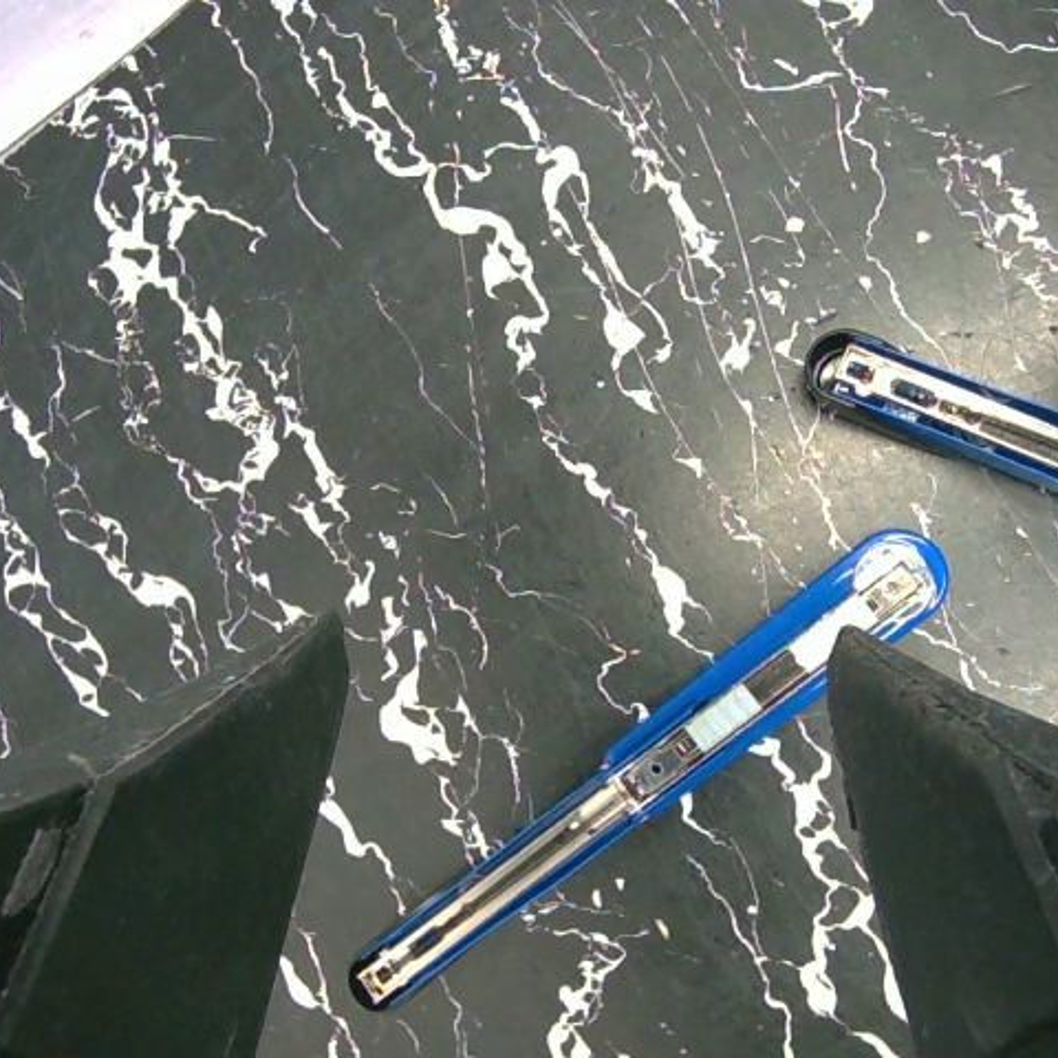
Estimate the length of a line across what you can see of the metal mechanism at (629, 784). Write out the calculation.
Actual span: about 28.6 cm
Edges: (356, 995), (936, 549)
Span in pixels = sqrt((936 - 356)^2 + (995 - 549)^2) = 732 px
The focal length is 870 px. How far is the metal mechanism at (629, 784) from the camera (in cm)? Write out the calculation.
Distance from the camera = focal length * actual span / span in pixels = 870 * 28.6 / 732 = 34.0 cm
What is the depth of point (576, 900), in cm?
35.5
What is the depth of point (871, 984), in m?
0.328
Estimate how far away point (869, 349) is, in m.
0.312
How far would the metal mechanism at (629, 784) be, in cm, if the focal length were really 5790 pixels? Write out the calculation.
Distance from the camera = focal length * actual span / span in pixels = 5790 * 28.6 / 732 = 226.2 cm
